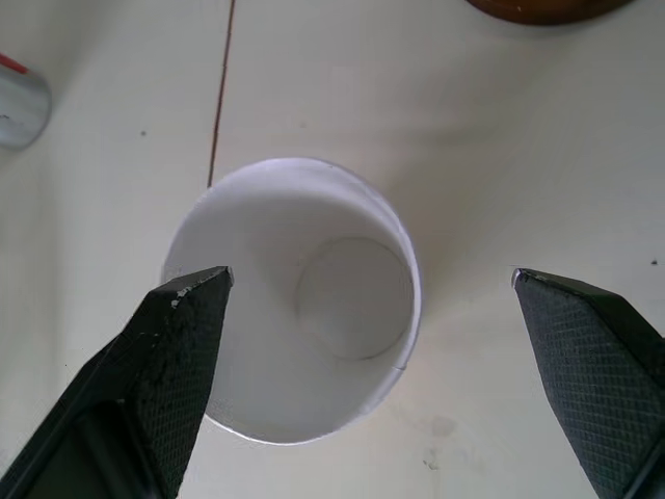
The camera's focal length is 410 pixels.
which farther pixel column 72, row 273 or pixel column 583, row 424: pixel column 72, row 273
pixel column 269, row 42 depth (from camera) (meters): 0.200
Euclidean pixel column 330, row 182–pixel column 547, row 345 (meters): 0.064
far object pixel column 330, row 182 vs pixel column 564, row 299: pixel column 330, row 182
